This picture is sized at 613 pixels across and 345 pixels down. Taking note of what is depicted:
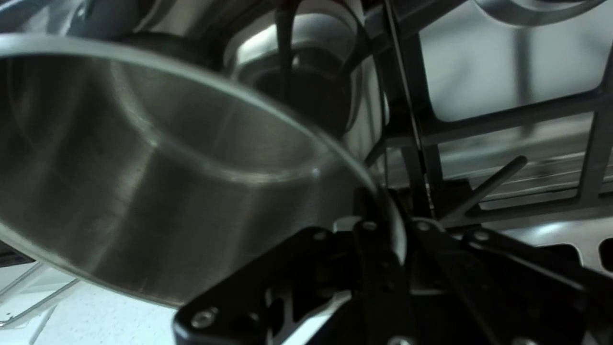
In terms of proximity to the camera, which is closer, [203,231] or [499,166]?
[203,231]

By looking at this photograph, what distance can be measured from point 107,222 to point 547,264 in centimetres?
21.6

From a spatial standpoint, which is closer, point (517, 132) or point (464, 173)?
point (517, 132)

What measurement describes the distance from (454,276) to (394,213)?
0.05 metres

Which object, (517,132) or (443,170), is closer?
(517,132)

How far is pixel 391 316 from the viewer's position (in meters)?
0.08

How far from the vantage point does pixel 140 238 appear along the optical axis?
216 millimetres

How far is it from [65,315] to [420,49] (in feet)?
1.72

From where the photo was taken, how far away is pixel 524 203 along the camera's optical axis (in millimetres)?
276

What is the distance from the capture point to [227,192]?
0.762ft

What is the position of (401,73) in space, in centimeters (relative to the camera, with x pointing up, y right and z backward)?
(6.3, 5.7, -21.9)

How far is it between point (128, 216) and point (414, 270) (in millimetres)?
175

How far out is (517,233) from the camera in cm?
27.9

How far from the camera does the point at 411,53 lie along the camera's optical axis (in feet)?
0.69

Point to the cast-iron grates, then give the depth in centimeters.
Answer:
[517, 114], 20.9 centimeters

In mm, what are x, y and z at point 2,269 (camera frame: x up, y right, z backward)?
(-123, -395, -454)

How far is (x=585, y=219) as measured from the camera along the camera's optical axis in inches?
10.52

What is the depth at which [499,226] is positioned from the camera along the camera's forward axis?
0.28m
